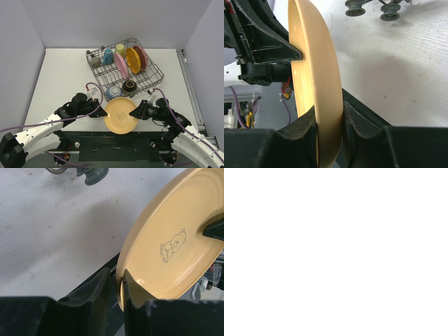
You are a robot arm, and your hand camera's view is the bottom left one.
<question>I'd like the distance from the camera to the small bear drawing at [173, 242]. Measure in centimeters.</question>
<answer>approx. 18.2 cm</answer>
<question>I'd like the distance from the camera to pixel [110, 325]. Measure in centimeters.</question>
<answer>approx. 32.9 cm</answer>
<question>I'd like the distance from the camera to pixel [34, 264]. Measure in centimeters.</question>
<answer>approx. 20.7 cm</answer>
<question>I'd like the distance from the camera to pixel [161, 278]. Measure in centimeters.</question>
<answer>approx. 20.6 cm</answer>
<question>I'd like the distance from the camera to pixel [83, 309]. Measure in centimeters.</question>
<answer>approx. 5.1 cm</answer>
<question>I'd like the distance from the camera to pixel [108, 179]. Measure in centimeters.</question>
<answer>approx. 27.2 cm</answer>
